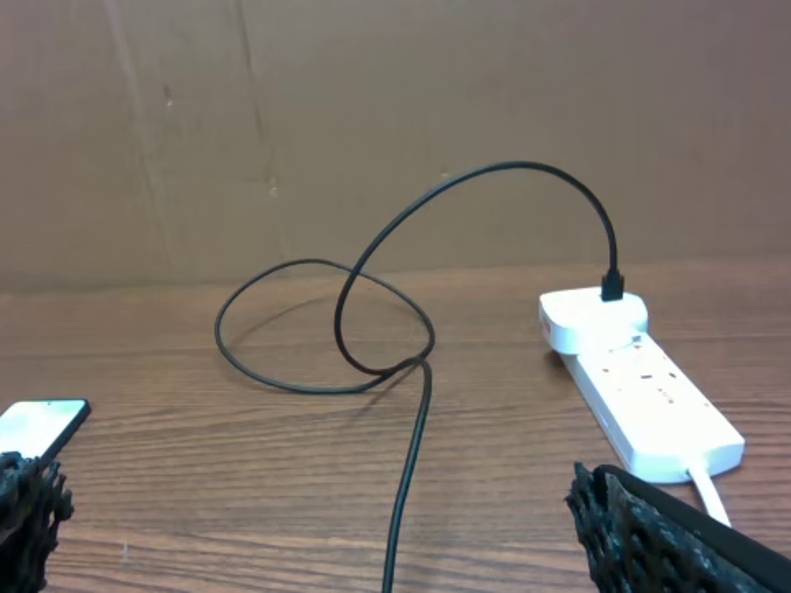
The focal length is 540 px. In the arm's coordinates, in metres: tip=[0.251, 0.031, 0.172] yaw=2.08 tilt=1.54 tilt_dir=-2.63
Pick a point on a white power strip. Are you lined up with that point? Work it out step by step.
White power strip: pixel (678, 443)
Where the gripper would land if it went straight down: below the picture
Error right in the picture ≈ 0.183 m
Error up in the picture ≈ 0.167 m
Picture right, in the arm's axes = (cos(yaw), sin(yaw)) = (cos(2.08), sin(2.08)) = (-0.487, 0.873)
Picture up, in the arm's axes = (-sin(yaw), cos(yaw)) = (-0.873, -0.487)
Move = error right * picture right + error up * picture up = 0.183 * (-0.487, 0.873) + 0.167 * (-0.873, -0.487) = (-0.235, 0.078) m
New position = tip + move = (0.251, 0.031) + (-0.235, 0.078) = (0.016, 0.109) m
Distance to move = sqrt((-0.235)^2 + 0.078^2) = 0.248 m
Lined up (within 0.02 m)? 0.248 >= 0.02, so no
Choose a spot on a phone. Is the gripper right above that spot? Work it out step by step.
Phone: pixel (32, 430)
Where the gripper would land if it went straight down: below the picture
Error right in the picture ≈ -0.258 m
Error up in the picture ≈ 0.258 m
Picture right, in the arm's axes = (cos(yaw), sin(yaw)) = (cos(2.08), sin(2.08)) = (-0.487, 0.873)
Picture up, in the arm's axes = (-sin(yaw), cos(yaw)) = (-0.873, -0.487)
Move = error right * picture right + error up * picture up = -0.258 * (-0.487, 0.873) + 0.258 * (-0.873, -0.487) = (-0.100, -0.351) m
New position = tip + move = (0.251, 0.031) + (-0.100, -0.351) = (0.151, -0.320) m
Distance to move = sqrt((-0.100)^2 + (-0.351)^2) = 0.365 m
Lined up (within 0.02 m)? 0.365 >= 0.02, so no
